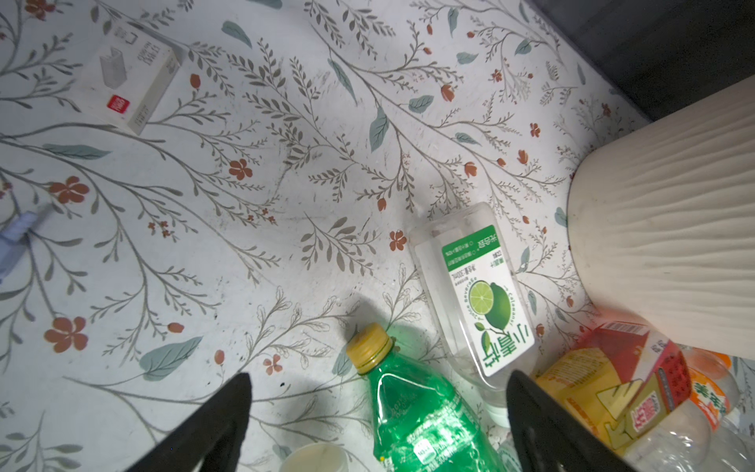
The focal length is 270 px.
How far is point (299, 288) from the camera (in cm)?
19.1
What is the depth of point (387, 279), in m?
0.217
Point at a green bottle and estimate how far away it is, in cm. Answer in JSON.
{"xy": [426, 426], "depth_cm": 17.2}
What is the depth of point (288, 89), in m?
0.206
